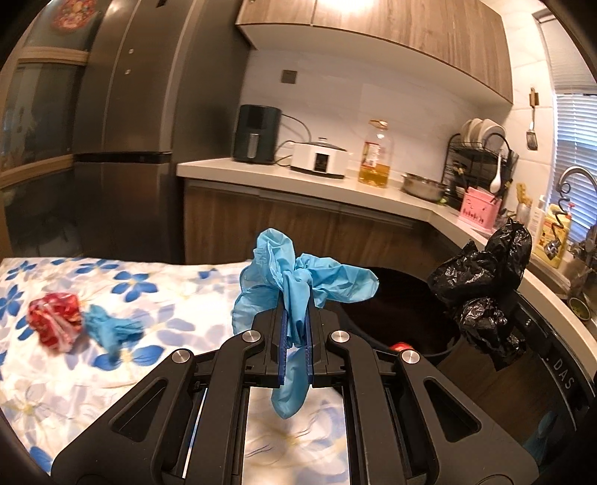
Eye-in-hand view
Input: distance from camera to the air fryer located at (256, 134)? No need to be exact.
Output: 98cm
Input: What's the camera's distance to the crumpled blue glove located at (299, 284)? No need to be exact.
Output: 11cm
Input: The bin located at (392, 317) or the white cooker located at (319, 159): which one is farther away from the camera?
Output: The white cooker
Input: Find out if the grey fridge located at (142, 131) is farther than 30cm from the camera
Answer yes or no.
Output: Yes
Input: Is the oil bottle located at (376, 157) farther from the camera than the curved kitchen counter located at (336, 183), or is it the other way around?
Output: The oil bottle
